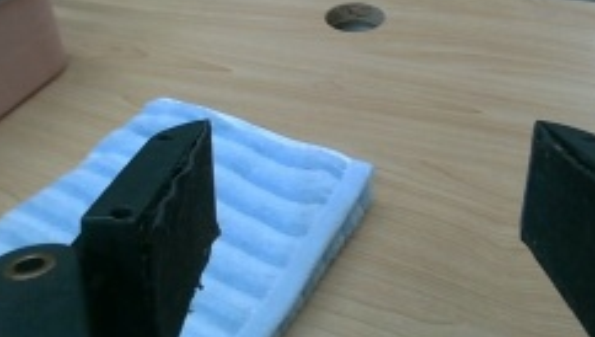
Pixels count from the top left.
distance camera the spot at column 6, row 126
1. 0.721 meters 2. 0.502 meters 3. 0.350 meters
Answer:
3
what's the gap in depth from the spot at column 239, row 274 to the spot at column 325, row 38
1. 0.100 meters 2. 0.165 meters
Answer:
2
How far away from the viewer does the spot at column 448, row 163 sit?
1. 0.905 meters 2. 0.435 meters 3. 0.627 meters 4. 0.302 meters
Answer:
4
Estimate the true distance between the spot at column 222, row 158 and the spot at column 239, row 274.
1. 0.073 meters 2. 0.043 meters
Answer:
1
